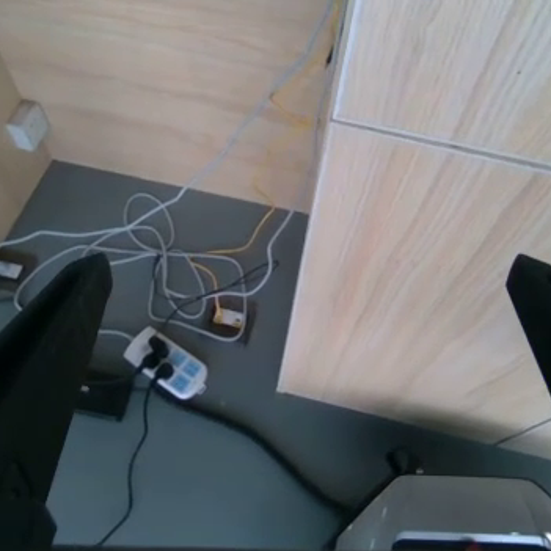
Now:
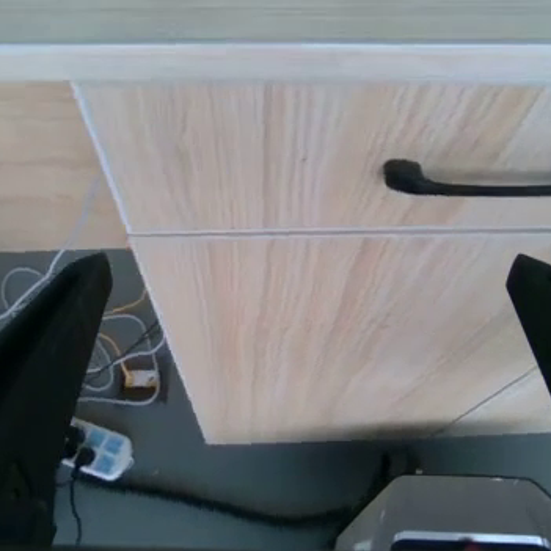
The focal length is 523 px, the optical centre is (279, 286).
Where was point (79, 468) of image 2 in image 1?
[157, 380]
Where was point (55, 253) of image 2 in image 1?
[179, 189]
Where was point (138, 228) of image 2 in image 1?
[345, 114]
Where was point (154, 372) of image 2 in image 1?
[242, 315]
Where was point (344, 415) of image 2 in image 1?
[421, 388]
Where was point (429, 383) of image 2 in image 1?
[520, 370]
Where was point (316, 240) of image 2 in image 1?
[490, 165]
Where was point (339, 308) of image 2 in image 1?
[476, 251]
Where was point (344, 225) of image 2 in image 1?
[524, 153]
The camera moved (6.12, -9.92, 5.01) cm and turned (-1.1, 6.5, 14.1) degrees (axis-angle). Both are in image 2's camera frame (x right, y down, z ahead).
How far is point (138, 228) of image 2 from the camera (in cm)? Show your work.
Match in image 1: (345, 114)
Lens distortion: small
With the camera's turn undone = (345, 114) rotated by (1.1, -6.5, -14.1) degrees = (241, 100)
Shift in y = 100 − 228 = -128 px
Pixels from centre = 100 − 286 = -186 px
Depth = (focal length × move down − pixels from centre × move ahead) ÷ shift = (523 × (-9.92) − (-186) × 5.01) ÷ (-128) = (-5188.16 − (-931.86)) ÷ (-128) = -4256.3 ÷ (-128) = 33.3 cm
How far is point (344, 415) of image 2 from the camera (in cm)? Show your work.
Match in image 1: (421, 388)
Lens distortion: small
With the camera's turn undone = (421, 388) rotated by (1.1, -6.5, -14.1) degrees = (378, 346)
Shift in y = 346 − 415 = -69 px
Pixels from centre = 346 − 286 = 60 px
Depth = (focal length × move down − pixels from centre × move ahead) ÷ shift = (523 × (-9.92) − 60 × 5.01) ÷ (-69) = (-5188.16 − 300.6) ÷ (-69) = -5488.76 ÷ (-69) = 79.5 cm
